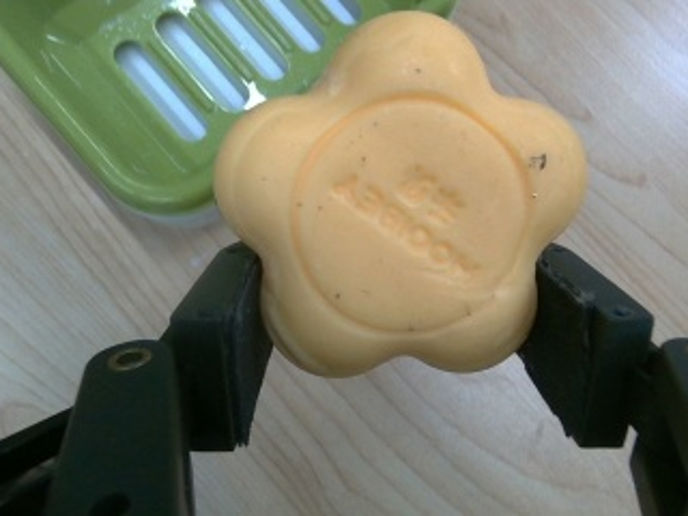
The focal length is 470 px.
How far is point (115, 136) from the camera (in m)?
0.135
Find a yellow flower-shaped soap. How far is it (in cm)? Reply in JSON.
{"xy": [400, 177], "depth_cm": 6.6}
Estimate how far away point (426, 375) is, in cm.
16.2
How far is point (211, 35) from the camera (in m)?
0.155
